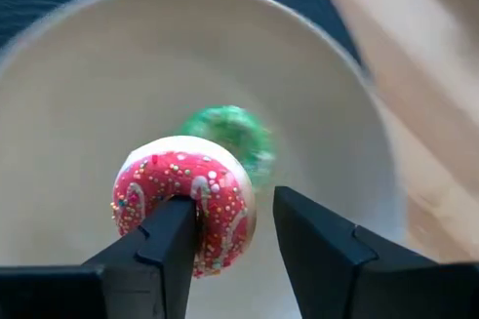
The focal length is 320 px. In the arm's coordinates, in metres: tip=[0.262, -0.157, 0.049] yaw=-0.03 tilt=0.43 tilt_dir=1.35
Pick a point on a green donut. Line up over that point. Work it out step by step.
Green donut: at (228, 128)
Going straight down, the gripper lands at: (240, 198)
Offset right in the picture ≈ 0.001 m
Offset up in the picture ≈ 0.028 m
Picture right, in the arm's axes = (cos(yaw), sin(yaw)) = (cos(-0.03), sin(-0.03)) = (1.000, -0.030)
Picture up, in the arm's axes = (-sin(yaw), cos(yaw)) = (0.030, 1.000)
Move = offset right * picture right + offset up * picture up = 0.001 * (1.000, -0.030) + 0.028 * (0.030, 1.000) = (0.002, 0.028) m
Goal = tip + move = (0.262, -0.157) + (0.002, 0.028) = (0.264, -0.129) m
Length of the move = sqrt(0.002^2 + 0.028^2) = 0.028 m
Lined up to begin with (within 0.02 m)? 0.028 >= 0.02, so no
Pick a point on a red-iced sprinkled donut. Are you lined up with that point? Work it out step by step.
Red-iced sprinkled donut: at (184, 179)
Going straight down, the gripper lands at: (240, 198)
Offset right in the picture ≈ -0.019 m
Offset up in the picture ≈ 0.006 m
Picture right, in the arm's axes = (cos(yaw), sin(yaw)) = (cos(-0.03), sin(-0.03)) = (1.000, -0.030)
Picture up, in the arm's axes = (-sin(yaw), cos(yaw)) = (0.030, 1.000)
Move = offset right * picture right + offset up * picture up = -0.019 * (1.000, -0.030) + 0.006 * (0.030, 1.000) = (-0.019, 0.007) m
Goal = tip + move = (0.262, -0.157) + (-0.019, 0.007) = (0.243, -0.150) m
Length of the move = sqrt((-0.019)^2 + 0.007^2) = 0.02025 m
Lined up (within 0.02 m)? 0.02025 >= 0.02, so no
